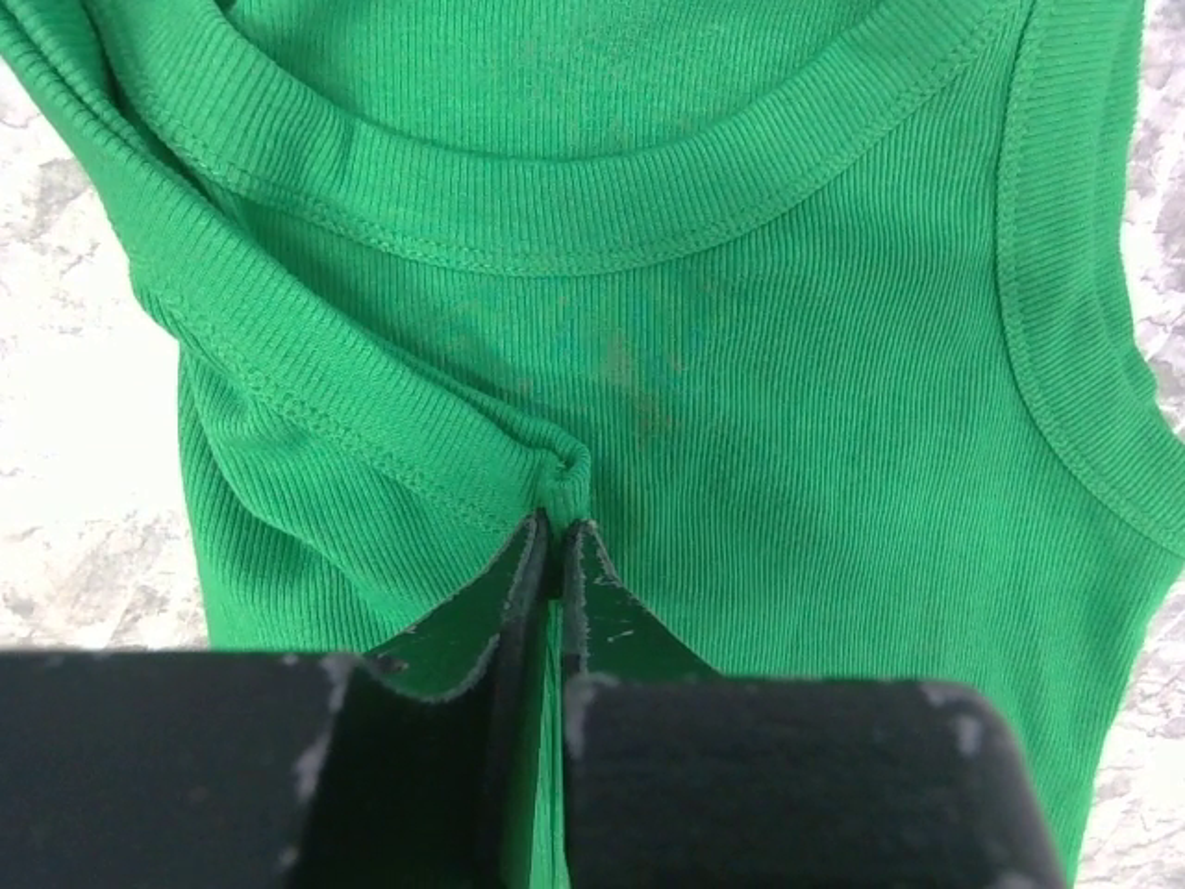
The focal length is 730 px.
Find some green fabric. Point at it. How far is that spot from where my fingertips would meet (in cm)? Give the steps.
Where the fingertips would meet: pixel (561, 535), depth ≈ 14.9 cm
Green fabric: pixel (737, 282), depth ≈ 16.6 cm
Ahead = object depth - fingertip depth = 16.6 - 14.9 = 1.7 cm
Right of the fingertips ≈ 4.0 cm
Down from the fingertips ≈ -5.6 cm
Total distance = sqrt(ahead^2 + right^2 + down^2) = sqrt(1.7^2 + 4.0^2 + (-5.6)^2) = 7.1 cm
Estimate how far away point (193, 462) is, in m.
0.158
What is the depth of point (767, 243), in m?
0.164
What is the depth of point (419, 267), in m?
0.156
